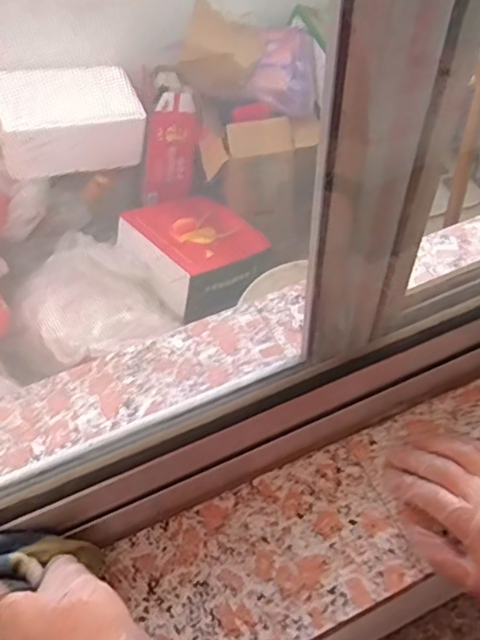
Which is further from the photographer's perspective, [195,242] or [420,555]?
[195,242]

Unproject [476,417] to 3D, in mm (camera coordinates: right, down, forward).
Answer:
(204, 83, 513)

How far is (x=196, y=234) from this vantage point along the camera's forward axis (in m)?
1.383

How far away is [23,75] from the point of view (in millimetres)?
1295

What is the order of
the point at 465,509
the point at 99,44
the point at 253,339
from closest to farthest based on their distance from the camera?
1. the point at 465,509
2. the point at 253,339
3. the point at 99,44

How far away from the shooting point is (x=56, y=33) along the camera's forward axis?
133.2 centimetres

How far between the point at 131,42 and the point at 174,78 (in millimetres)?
131

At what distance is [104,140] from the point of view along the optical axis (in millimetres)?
1398

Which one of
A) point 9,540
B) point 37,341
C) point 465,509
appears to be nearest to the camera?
point 9,540

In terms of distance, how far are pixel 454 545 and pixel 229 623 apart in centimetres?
17.5

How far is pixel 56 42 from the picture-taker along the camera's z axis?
4.392ft

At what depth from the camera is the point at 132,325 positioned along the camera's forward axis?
1.217 meters

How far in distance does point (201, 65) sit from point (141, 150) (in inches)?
9.92

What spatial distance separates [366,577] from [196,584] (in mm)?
125

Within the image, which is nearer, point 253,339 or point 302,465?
point 302,465

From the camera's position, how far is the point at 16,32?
129.2 centimetres

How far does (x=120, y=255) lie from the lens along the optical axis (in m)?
1.334

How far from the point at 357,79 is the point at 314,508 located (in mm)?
426

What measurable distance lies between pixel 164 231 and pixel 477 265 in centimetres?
98.5

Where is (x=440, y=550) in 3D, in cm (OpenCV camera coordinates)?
(14.5, 16.6, 43.4)

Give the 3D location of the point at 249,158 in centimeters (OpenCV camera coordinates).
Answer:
(2.2, -36.2, 131.2)

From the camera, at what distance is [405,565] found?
1.468 ft

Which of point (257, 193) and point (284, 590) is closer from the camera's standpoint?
point (284, 590)
